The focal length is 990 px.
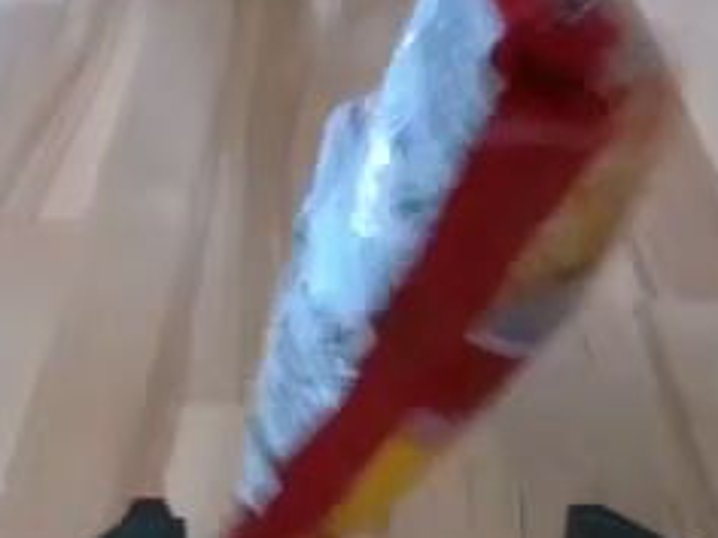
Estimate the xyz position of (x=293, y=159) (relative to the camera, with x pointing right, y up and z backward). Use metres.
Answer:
(-0.025, 0.039, -0.369)

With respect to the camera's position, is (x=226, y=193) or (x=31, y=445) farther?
(x=226, y=193)

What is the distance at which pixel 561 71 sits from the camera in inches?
5.86

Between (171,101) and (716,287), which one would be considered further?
(171,101)

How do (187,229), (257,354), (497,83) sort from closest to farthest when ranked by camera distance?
1. (497,83)
2. (257,354)
3. (187,229)

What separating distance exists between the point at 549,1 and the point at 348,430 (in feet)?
0.252

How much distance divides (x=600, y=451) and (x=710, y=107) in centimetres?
18.9

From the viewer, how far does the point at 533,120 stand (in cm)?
14.8

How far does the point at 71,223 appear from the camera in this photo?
0.339 m

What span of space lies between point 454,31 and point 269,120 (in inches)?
9.22

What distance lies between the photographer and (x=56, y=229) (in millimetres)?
335

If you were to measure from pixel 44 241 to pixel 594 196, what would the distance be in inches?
8.95

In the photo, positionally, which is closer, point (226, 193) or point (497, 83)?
point (497, 83)

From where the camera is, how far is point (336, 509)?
0.181 meters

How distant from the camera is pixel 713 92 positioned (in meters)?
0.405

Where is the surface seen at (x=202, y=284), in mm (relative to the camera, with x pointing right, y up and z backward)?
(-50, -5, -313)

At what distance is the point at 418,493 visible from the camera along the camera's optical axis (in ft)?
0.815

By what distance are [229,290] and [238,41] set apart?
167mm

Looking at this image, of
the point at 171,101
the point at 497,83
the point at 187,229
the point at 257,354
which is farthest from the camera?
the point at 171,101

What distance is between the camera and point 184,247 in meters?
0.328

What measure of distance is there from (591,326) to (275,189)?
4.80 inches

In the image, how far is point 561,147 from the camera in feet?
0.486

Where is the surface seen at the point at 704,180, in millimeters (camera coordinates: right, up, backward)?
(120, 30, -358)
